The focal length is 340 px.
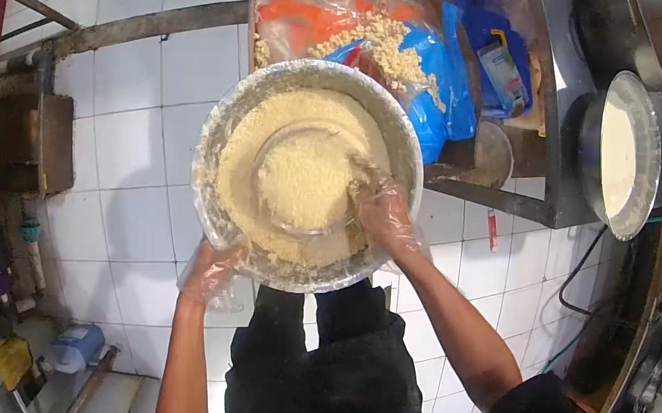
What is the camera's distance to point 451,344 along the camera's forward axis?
396 millimetres

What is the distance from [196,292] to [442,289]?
0.327 metres

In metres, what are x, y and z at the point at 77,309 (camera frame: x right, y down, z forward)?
(-1.072, 0.465, 1.119)

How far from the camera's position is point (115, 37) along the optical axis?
1049 millimetres

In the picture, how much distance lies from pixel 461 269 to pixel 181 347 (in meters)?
1.340

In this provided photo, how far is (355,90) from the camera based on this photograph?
1.657 feet

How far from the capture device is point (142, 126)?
3.709 ft

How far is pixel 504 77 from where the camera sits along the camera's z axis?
0.905 m

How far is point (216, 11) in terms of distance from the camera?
1143 millimetres

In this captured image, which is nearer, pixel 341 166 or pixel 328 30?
pixel 341 166

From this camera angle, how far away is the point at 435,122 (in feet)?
2.164

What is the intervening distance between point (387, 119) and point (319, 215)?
0.632 ft

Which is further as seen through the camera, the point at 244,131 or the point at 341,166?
the point at 244,131

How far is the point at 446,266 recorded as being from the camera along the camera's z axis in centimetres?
147.3

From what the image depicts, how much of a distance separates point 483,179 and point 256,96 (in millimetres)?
823

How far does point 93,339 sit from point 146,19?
53.83 inches

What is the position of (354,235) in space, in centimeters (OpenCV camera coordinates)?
(4.0, 4.8, 57.2)

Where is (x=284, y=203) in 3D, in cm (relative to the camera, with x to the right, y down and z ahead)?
(-6.7, -0.4, 48.9)

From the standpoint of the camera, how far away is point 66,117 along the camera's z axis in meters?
1.025

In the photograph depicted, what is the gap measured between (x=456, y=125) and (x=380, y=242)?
0.374 m
